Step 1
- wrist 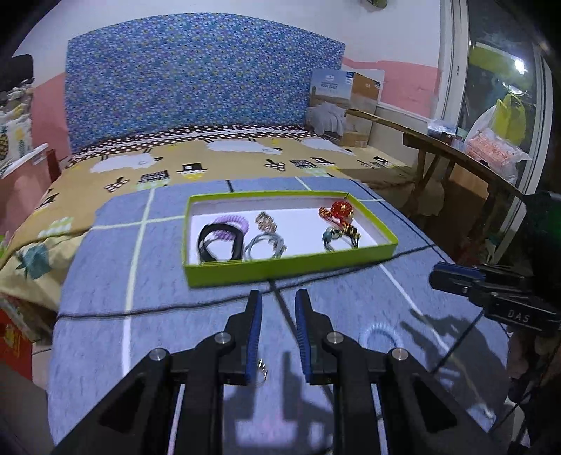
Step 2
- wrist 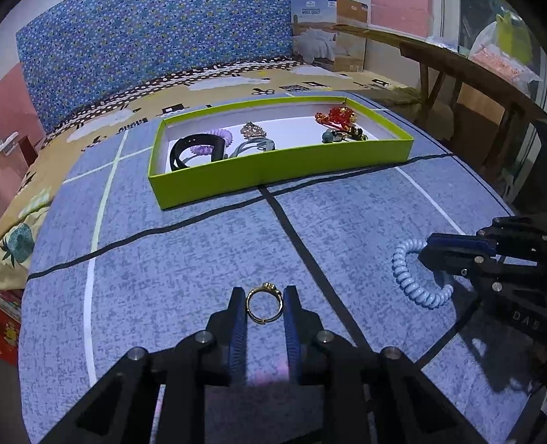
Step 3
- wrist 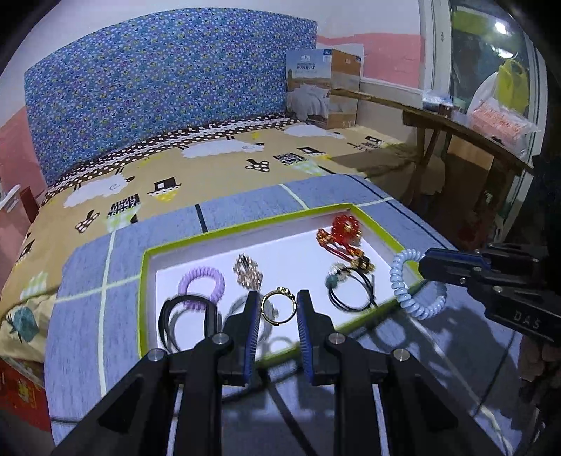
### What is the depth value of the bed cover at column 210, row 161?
0.703 m.

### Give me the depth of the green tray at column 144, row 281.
0.191 m.

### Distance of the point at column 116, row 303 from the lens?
0.192 m.

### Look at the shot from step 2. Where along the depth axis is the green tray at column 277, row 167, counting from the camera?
0.184 m.

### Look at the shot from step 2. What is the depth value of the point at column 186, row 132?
0.269 m.

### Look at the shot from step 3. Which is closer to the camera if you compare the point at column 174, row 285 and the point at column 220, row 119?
The point at column 174, row 285.

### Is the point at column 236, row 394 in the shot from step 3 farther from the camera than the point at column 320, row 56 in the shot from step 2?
Nope.

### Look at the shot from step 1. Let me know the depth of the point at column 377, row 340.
0.184 m.

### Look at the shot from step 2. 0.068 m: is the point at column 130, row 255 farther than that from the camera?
Yep.

